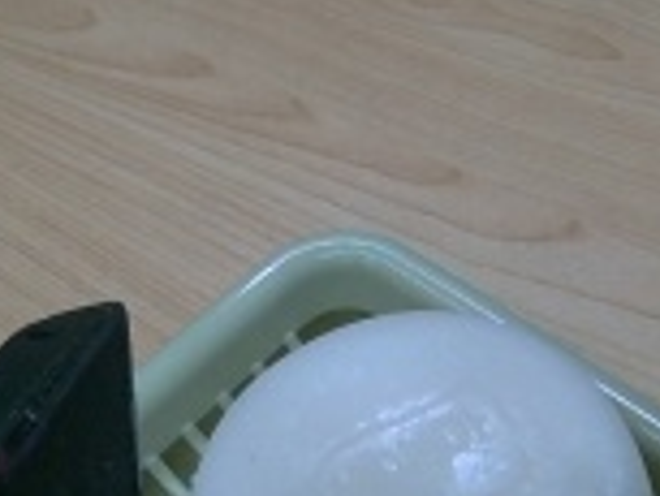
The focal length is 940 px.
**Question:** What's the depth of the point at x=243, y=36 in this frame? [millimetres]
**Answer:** 280 mm

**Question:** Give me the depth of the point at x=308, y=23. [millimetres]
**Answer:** 279 mm

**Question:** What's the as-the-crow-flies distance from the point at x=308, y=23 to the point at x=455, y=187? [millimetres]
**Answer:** 80 mm

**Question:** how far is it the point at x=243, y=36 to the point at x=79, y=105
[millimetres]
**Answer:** 51 mm

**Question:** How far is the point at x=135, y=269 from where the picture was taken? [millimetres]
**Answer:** 229 mm

